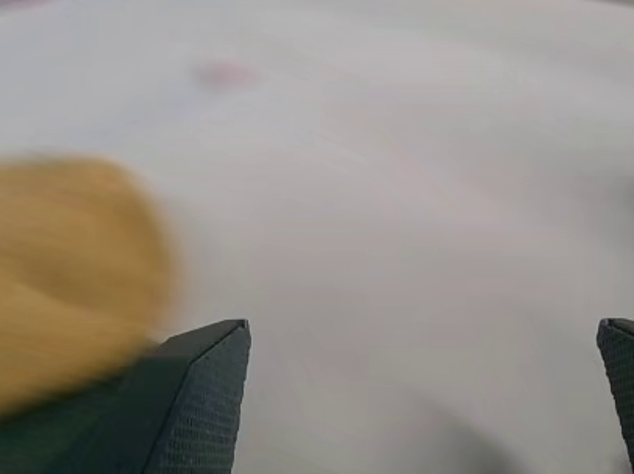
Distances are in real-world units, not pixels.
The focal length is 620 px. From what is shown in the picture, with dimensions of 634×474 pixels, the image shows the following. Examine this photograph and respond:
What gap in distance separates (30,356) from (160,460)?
5.9 cm

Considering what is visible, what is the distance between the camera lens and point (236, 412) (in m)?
0.095

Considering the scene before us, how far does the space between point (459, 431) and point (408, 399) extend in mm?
12

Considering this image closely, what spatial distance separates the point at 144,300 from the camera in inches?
5.19

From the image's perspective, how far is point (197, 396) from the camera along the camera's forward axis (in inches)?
3.02

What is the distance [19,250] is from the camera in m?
0.125

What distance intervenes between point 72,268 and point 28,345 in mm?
20

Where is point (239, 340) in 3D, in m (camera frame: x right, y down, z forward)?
(-0.012, 0.017, 0.099)

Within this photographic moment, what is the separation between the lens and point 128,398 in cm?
7.2

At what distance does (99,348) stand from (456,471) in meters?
0.070

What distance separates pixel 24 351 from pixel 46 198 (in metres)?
0.038

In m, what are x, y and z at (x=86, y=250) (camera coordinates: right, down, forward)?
(-0.047, 0.003, 0.131)

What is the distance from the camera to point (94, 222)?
138mm

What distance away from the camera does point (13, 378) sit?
0.356 feet

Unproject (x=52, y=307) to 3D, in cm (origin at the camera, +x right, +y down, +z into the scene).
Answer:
(-5.0, 1.4, 11.9)

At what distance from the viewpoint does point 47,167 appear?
0.492 ft

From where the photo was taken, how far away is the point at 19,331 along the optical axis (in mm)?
113
